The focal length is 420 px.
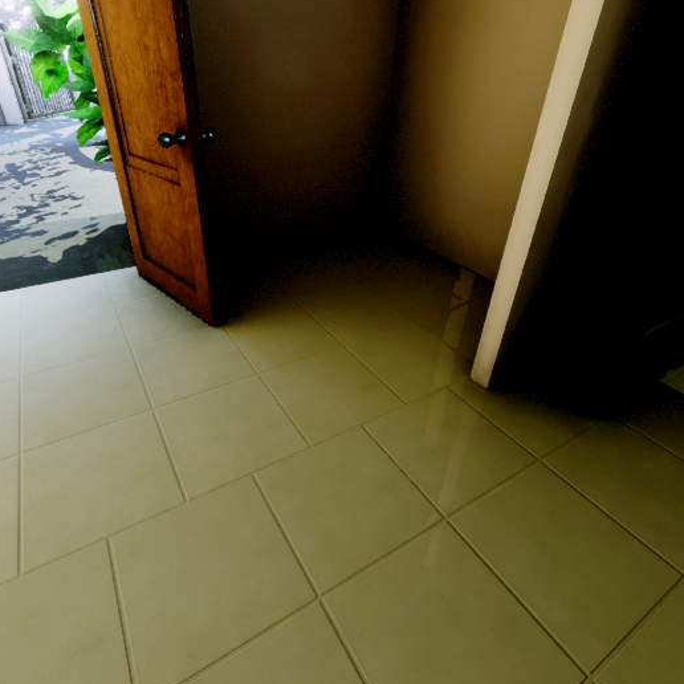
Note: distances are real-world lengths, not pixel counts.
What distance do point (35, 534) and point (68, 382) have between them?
2.59ft

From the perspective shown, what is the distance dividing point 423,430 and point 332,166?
2389mm

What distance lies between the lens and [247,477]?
1580mm

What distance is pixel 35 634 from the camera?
113 cm

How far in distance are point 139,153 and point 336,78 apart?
160 centimetres

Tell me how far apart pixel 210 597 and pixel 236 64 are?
2.88 m

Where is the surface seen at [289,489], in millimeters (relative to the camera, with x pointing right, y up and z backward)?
(-193, -530, -1552)

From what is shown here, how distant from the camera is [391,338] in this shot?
2382 millimetres

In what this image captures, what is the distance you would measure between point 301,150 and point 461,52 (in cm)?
124

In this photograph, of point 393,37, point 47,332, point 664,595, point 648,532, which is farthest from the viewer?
point 393,37

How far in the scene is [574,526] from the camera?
4.98 ft

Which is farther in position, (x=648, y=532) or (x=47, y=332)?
(x=47, y=332)

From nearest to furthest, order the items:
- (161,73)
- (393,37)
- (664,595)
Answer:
(664,595) < (161,73) < (393,37)

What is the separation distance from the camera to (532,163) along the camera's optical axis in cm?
155

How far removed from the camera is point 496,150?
8.90 ft

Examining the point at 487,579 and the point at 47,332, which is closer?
the point at 487,579

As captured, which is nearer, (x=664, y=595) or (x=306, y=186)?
(x=664, y=595)

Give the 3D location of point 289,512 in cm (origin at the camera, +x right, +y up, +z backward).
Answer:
(-18, -58, -148)

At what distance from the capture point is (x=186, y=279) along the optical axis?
7.92 feet

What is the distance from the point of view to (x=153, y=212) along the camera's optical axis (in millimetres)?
2369

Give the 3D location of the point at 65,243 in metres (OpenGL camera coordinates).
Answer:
(-2.25, 0.80, -3.26)

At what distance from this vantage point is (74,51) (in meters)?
3.20

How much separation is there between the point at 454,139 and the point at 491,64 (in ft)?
1.62
